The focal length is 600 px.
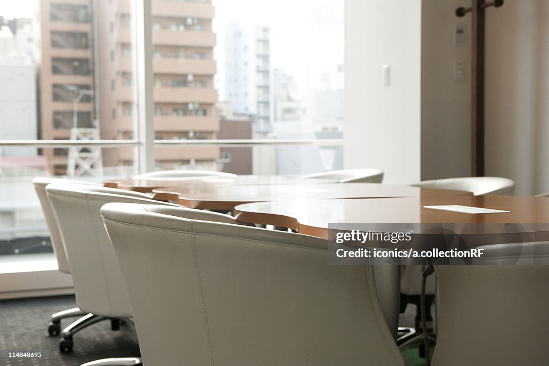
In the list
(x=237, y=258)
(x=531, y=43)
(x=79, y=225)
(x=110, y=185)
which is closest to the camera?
(x=237, y=258)

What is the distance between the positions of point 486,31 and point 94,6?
2.71m

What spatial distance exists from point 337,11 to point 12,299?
131 inches

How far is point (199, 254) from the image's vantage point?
3.83 ft

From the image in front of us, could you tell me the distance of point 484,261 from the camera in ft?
3.88

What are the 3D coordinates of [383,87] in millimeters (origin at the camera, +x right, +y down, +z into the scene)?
(777, -678, 4277)

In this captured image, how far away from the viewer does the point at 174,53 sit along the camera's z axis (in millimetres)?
4551

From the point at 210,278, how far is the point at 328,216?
476 mm

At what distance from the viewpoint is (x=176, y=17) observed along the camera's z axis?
4.56 meters

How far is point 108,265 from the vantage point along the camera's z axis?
7.13 ft

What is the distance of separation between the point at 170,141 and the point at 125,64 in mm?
640

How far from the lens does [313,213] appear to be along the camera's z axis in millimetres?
1624

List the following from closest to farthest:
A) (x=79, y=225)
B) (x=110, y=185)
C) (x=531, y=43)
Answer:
(x=79, y=225) → (x=110, y=185) → (x=531, y=43)

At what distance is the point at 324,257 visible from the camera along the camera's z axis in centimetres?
116

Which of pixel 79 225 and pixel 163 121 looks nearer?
pixel 79 225

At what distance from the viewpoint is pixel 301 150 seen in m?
4.96

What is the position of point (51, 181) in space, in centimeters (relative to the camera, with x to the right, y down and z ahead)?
(-100, -1, 269)

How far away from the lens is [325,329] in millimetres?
1174

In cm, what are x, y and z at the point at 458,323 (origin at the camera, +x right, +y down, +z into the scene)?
(37, 28, 121)

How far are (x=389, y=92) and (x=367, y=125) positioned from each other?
363 mm

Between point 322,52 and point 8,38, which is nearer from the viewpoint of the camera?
point 8,38

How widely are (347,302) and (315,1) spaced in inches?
167

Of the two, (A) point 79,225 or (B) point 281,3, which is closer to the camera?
(A) point 79,225
